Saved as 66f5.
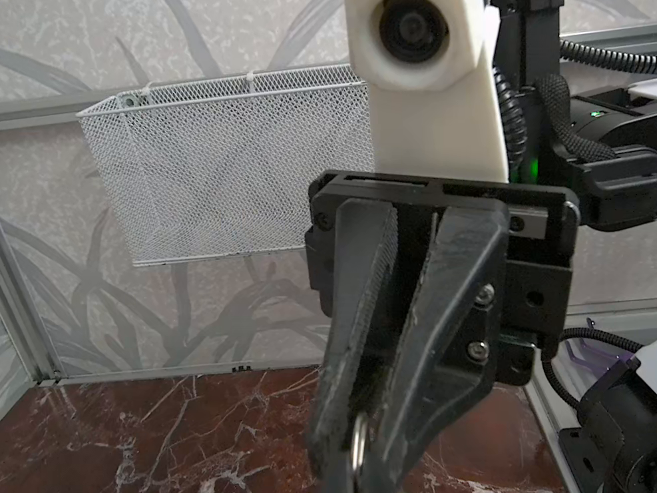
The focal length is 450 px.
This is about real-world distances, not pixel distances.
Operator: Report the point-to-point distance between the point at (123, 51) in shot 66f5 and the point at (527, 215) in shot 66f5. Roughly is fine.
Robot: About 568 mm.
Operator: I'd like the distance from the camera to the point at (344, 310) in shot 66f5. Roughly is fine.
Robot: About 132 mm.
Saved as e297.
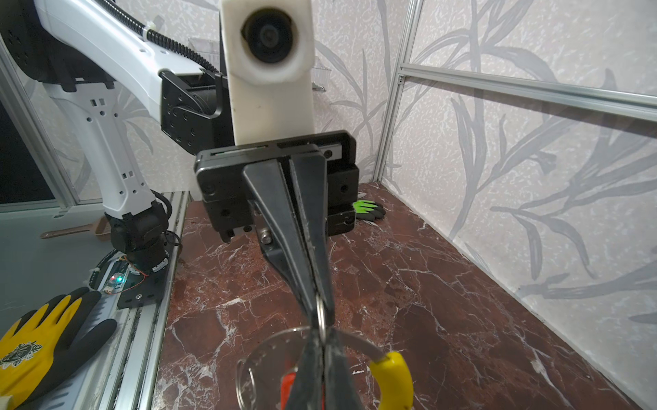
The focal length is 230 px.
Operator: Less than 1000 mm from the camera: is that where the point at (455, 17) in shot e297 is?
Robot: Yep.
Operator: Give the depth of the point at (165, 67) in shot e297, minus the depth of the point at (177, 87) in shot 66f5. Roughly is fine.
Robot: -315 mm.
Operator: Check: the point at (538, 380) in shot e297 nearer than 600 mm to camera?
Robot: Yep.
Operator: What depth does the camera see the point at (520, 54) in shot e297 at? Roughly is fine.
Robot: About 497 mm.
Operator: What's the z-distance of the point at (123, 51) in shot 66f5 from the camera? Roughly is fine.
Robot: About 566 mm.
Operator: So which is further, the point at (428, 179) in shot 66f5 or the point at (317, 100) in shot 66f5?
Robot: The point at (317, 100) in shot 66f5.
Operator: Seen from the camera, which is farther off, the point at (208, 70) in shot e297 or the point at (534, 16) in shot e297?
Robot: The point at (534, 16) in shot e297.
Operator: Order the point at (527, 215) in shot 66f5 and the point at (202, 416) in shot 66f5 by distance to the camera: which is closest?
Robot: The point at (527, 215) in shot 66f5.
